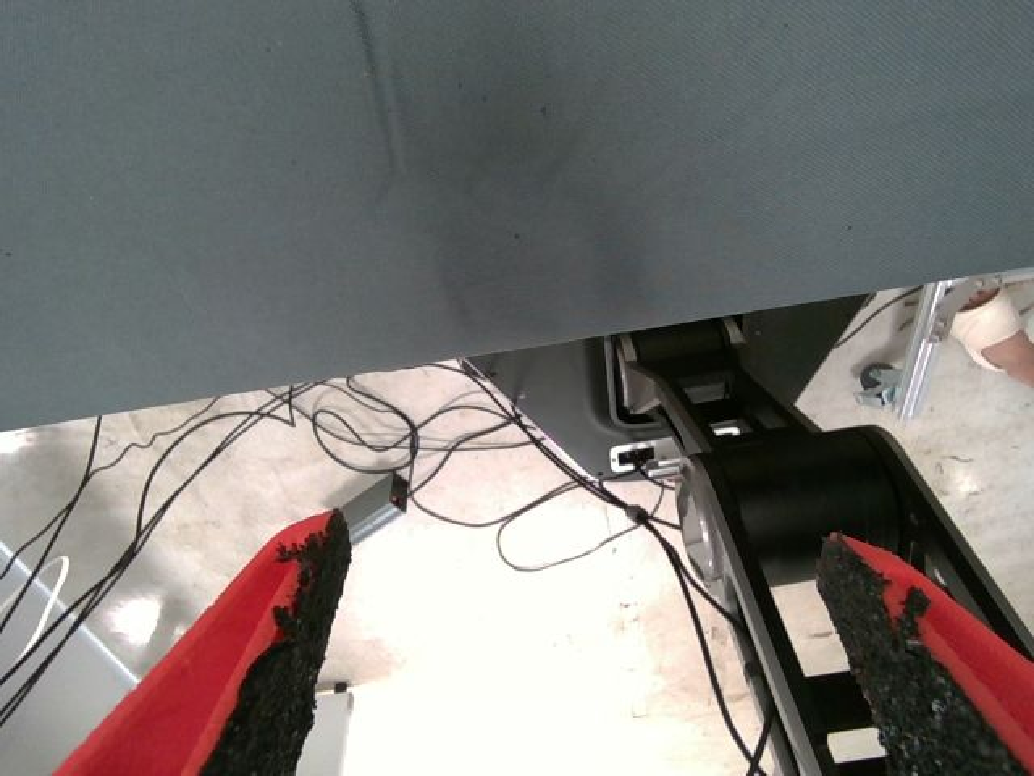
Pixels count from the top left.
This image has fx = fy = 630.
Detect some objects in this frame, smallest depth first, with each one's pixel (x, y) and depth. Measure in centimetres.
- dark gray fabric panel: [197, 198], 18.8 cm
- black metal frame: [874, 437], 50.8 cm
- black plastic panel: [563, 388], 92.7 cm
- silver metal post: [929, 328], 112.6 cm

